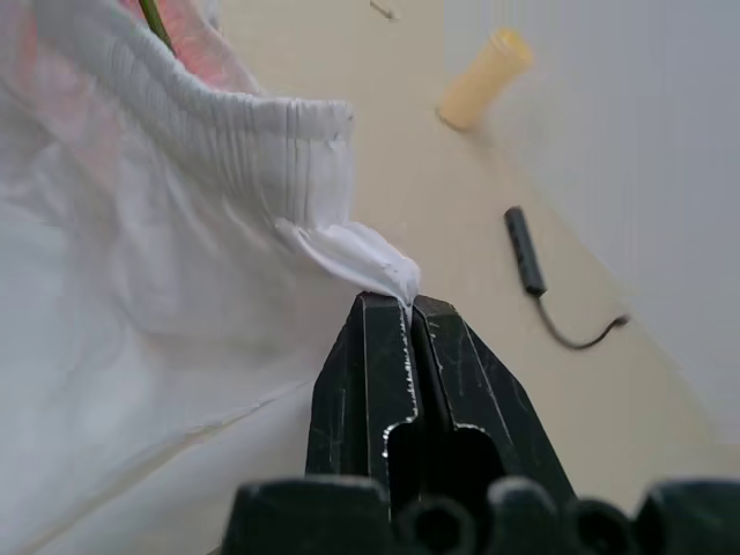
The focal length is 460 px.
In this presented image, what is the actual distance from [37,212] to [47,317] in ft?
0.155

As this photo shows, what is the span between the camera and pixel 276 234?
0.321ft

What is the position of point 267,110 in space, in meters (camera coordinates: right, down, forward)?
(-0.018, -0.031, 0.085)

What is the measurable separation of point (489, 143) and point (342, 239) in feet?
2.069

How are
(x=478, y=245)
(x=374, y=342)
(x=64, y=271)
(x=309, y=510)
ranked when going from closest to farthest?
1. (x=309, y=510)
2. (x=374, y=342)
3. (x=64, y=271)
4. (x=478, y=245)

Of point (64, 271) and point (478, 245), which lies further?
point (478, 245)

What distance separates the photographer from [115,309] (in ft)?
0.654

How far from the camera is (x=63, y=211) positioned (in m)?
0.201

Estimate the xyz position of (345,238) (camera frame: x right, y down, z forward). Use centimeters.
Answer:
(-0.4, -0.7, 9.0)

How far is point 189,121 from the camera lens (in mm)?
99

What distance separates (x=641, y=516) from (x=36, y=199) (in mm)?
239

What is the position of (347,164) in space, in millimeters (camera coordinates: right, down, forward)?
(-3, -22, 92)

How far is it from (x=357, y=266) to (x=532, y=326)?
0.467 meters

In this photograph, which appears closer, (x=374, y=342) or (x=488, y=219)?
(x=374, y=342)

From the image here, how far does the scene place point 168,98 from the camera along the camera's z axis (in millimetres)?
103

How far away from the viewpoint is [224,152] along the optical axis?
0.308ft

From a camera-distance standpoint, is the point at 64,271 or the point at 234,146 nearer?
the point at 234,146

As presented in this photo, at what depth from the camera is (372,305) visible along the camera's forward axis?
8.0cm

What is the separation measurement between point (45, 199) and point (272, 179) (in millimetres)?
166

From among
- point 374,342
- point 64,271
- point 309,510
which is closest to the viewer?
point 309,510

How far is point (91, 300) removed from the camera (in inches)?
7.93

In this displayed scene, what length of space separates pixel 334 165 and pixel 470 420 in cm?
5.4

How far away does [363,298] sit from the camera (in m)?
0.082
